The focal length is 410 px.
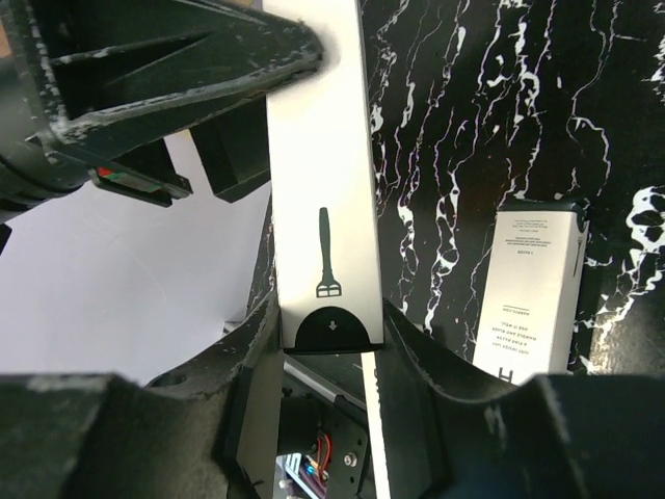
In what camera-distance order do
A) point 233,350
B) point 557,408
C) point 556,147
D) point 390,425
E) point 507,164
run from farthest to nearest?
point 507,164 → point 556,147 → point 390,425 → point 233,350 → point 557,408

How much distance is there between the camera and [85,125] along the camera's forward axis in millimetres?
115

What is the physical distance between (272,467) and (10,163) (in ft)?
0.518

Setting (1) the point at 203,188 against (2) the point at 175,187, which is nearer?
(2) the point at 175,187

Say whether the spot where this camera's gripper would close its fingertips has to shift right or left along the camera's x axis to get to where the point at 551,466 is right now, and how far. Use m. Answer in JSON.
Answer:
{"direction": "right", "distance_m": 0.020}

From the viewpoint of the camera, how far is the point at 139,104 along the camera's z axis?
0.395ft

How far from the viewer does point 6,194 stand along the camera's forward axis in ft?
0.573

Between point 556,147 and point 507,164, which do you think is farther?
point 507,164

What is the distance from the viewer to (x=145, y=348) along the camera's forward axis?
666 mm

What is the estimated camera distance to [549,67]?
335 millimetres

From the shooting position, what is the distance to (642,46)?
0.284 metres

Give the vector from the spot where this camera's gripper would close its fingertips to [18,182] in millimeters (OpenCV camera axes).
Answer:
(-133, -50, 21)

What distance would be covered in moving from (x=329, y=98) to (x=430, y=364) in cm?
8.8

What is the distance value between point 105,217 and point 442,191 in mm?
494

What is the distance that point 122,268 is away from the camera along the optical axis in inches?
24.71

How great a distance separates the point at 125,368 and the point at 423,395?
70.0cm

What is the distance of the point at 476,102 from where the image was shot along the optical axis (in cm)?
38.7

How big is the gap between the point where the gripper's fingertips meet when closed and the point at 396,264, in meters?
0.292

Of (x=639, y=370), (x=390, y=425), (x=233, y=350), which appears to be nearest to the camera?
(x=233, y=350)

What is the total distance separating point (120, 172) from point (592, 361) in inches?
11.92

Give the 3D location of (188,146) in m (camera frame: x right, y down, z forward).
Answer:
(-0.241, -0.175, 0.659)

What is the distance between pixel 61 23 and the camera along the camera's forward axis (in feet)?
0.420

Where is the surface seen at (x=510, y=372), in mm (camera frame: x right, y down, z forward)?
(122, 83, 283)

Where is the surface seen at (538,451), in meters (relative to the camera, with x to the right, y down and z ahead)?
(0.018, 0.017, 0.035)

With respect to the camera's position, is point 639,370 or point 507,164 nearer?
point 639,370

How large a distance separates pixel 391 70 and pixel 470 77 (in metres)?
0.125

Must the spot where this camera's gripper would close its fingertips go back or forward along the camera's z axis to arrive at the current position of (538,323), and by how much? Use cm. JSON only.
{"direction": "forward", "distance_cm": 12.4}
